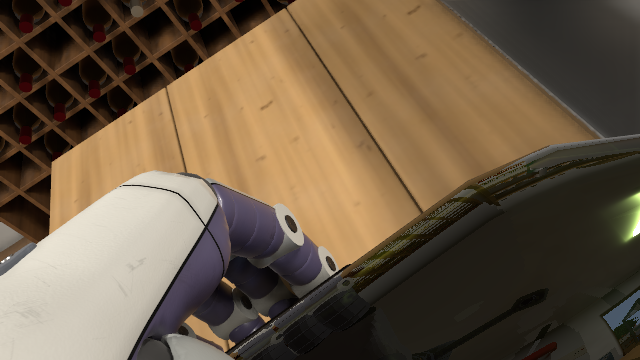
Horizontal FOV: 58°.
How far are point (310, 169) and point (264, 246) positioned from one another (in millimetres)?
232

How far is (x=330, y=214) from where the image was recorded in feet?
1.202

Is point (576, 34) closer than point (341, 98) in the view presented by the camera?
Yes

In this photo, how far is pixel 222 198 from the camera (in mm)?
149

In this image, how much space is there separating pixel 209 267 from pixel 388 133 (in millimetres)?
278

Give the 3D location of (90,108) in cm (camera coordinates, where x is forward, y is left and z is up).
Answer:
(161.6, 64.7, 20.2)

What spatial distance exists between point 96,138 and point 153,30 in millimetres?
1210

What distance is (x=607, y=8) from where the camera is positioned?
35.4 cm

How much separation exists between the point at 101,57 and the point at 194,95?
1159mm

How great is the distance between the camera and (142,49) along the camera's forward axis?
1.555 metres

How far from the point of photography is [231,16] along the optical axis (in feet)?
5.622

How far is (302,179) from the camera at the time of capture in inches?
15.63

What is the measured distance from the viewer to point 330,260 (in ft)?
0.657

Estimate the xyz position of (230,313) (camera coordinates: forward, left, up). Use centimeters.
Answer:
(20.3, 3.2, -4.7)

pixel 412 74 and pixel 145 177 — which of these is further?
pixel 412 74

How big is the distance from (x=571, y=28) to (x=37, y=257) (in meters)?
0.348

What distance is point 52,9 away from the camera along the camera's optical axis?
141.9 cm

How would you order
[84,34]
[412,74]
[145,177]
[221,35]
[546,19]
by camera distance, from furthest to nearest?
[221,35] → [84,34] → [412,74] → [546,19] → [145,177]

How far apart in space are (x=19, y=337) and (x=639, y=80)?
1.078 feet

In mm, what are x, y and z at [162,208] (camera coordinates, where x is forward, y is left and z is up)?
(119, 33, -6)

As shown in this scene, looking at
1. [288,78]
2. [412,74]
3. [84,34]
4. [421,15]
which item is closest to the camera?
[412,74]

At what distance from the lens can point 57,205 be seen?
51.9 centimetres
